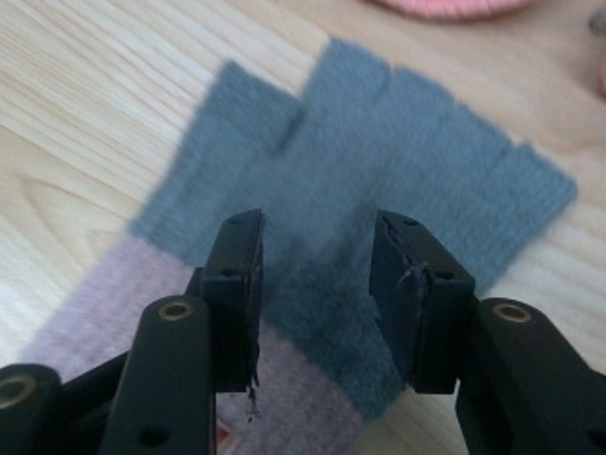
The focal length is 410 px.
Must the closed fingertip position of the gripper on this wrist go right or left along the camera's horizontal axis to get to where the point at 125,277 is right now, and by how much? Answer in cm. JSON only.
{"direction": "left", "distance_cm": 5.7}

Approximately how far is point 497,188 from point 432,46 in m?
0.062

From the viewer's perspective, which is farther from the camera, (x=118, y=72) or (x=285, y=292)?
(x=118, y=72)

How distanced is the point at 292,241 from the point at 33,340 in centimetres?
8.3

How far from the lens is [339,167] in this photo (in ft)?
0.460

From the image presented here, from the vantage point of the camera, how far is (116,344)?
11.9 centimetres

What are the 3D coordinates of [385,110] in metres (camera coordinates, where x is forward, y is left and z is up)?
(0.149, -0.029, 0.042)

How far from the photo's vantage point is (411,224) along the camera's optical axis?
0.098 meters

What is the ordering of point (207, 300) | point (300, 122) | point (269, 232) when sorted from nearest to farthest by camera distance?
point (207, 300) < point (269, 232) < point (300, 122)

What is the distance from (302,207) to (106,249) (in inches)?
2.51

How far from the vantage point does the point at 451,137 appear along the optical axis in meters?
0.148

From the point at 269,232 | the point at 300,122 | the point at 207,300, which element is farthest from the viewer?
the point at 300,122

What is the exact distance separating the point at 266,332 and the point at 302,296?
1.5 centimetres

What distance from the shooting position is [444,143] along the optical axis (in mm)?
147

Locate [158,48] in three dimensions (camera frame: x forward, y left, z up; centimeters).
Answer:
(15.4, 5.5, 6.9)

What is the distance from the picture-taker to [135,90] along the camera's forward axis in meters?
0.147

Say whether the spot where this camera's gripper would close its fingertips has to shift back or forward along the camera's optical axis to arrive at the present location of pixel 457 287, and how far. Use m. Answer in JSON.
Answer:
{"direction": "back", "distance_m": 0.041}

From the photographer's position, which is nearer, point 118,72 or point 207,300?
point 207,300

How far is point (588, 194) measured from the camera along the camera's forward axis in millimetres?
147

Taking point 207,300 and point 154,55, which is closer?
point 207,300

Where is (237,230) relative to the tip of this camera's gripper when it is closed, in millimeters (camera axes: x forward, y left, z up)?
(-19, 17, 6)

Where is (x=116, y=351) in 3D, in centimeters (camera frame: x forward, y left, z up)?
(11.8, 5.5, -3.7)

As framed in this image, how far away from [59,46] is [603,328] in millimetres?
212

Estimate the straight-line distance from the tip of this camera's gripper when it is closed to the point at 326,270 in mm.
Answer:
12

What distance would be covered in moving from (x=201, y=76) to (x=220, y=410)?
4.50 inches

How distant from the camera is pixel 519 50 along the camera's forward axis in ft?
0.541

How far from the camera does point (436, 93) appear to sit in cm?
15.4
